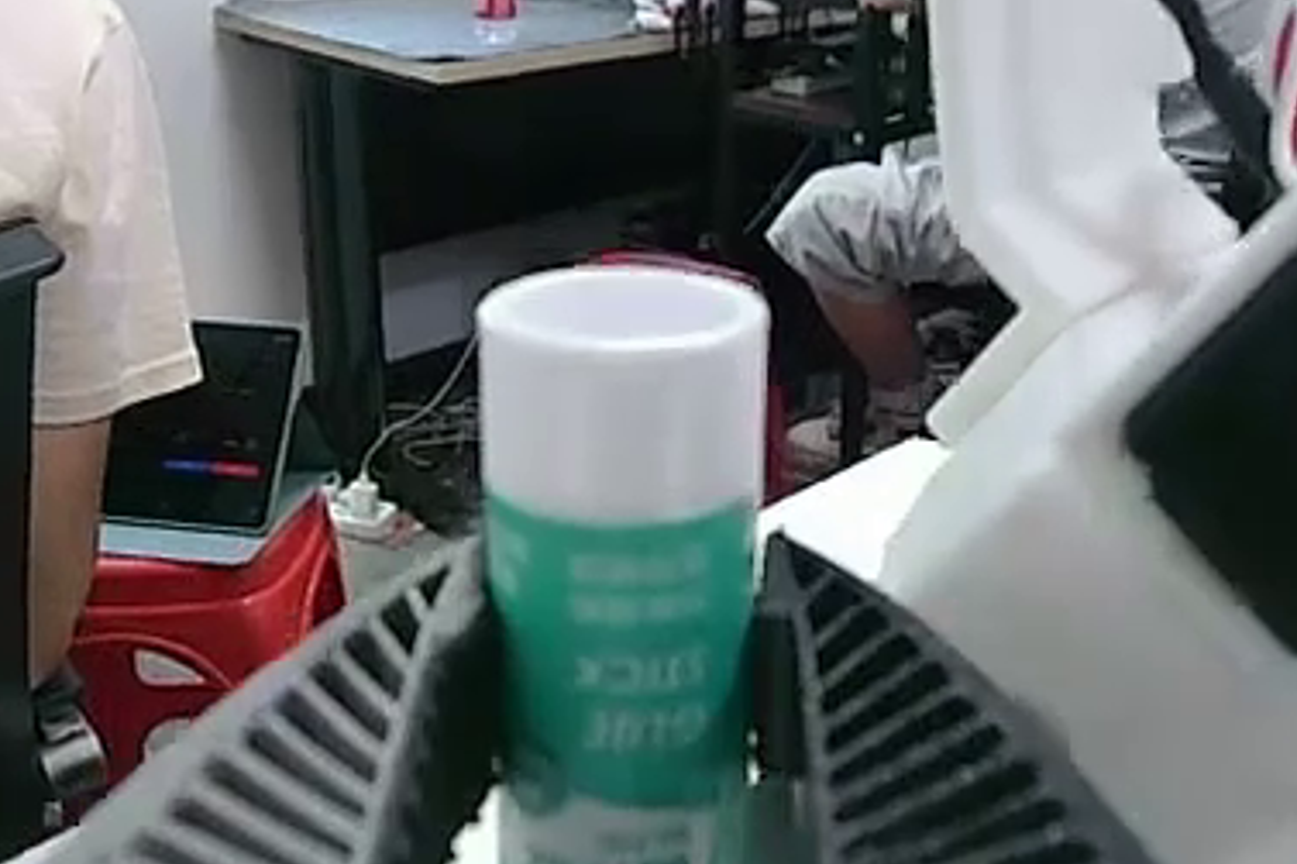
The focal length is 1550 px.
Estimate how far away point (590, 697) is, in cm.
10.9
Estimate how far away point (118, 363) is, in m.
0.702
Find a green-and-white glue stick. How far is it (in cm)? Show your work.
Position in the image: (624, 693)
Edges: (504, 682), (744, 684)
Size in the image = √((744 − 504)² + (684 − 682)²) = 240 px
True size ≈ 1.7 cm
Distance from the camera = focal length × true size / size in the image = 1550 × 1.7 / 240 = 11.0 cm
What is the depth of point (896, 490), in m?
0.747
